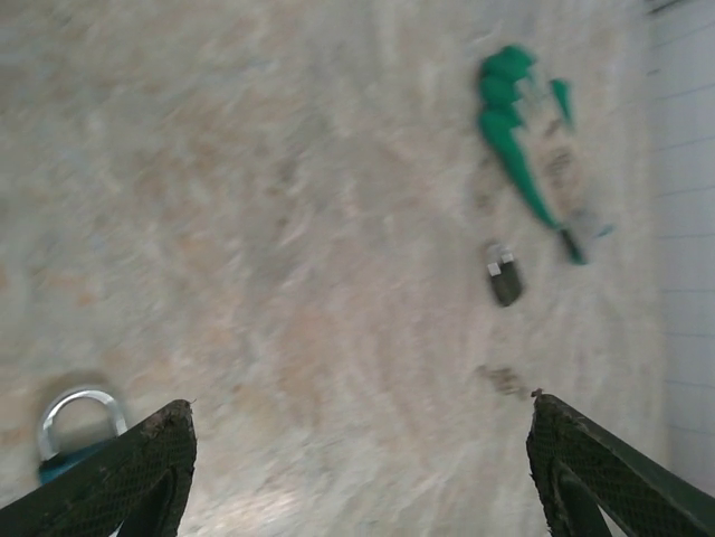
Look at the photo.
Prompt: Nearer to camera: the surface at (18,94), or the surface at (690,220)? Tell me briefly.
Response: Pretty sure it's the surface at (18,94).

Prompt: Please report the distance between the lens and the surface at (106,413). [m] Tell me briefly.
Response: It's 0.192 m away.

Prompt: Calculate the distance from the surface at (107,432) to the surface at (526,260). [m] Tell me briefly.
Response: 0.342 m

Prompt: I need to know: is the surface at (247,307) over 0.4 m from the camera?
Response: no

Prompt: Checking: how far is the surface at (526,260) from my camera right now? [m] Tell me briefly.
Response: Somewhere near 0.394 m.

